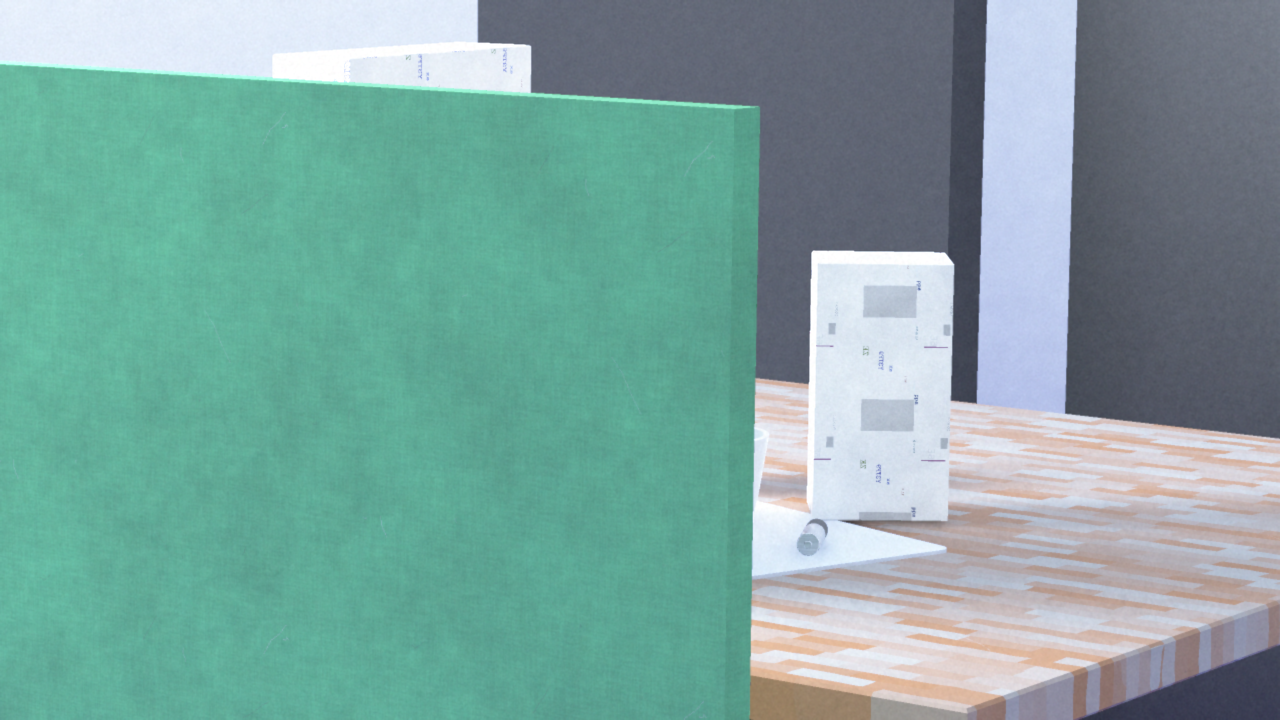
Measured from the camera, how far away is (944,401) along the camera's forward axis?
227.2 centimetres

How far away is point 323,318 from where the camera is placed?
1.709 meters

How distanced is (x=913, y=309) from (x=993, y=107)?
156.59 inches

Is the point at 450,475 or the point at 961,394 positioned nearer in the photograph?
the point at 450,475

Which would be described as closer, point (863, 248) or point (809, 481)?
point (809, 481)

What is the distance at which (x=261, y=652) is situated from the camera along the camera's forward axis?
175.7cm

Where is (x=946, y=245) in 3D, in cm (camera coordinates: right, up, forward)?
(33.5, 12.5, 385.9)

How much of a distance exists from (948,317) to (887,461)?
0.332ft

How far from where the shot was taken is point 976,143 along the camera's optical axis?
3.887 m

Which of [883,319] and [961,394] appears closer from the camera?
[883,319]

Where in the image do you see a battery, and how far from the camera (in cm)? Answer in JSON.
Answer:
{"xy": [812, 537], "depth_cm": 216.2}

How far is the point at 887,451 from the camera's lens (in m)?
2.277

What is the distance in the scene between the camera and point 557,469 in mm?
1632

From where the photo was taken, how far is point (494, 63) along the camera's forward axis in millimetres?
2167

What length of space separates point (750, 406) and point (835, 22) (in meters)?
2.371

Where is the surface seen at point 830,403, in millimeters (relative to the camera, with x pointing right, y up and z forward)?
(123, -28, 2273)

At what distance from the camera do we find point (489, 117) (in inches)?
64.36

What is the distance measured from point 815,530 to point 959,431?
1.688ft
